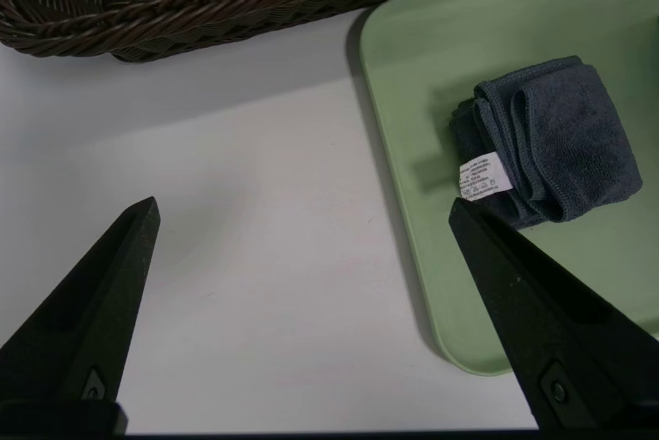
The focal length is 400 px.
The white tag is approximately 2.9 cm in width.
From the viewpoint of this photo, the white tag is 24.4 cm away.
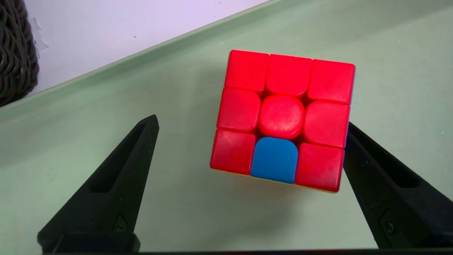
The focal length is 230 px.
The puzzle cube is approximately 5.6 cm in width.
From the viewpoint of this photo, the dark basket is 17.1 cm away.
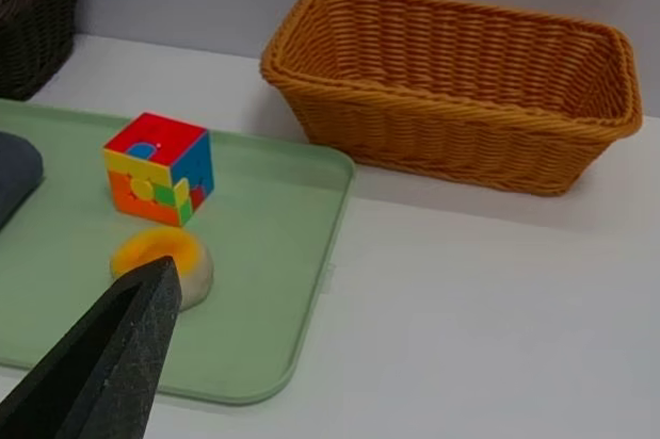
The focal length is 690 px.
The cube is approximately 8.2 cm in width.
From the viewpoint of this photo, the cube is 47.7 cm away.
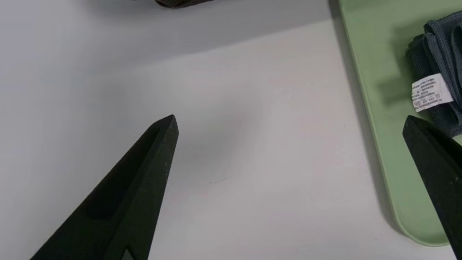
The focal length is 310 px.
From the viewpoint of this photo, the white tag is 25.0 cm away.
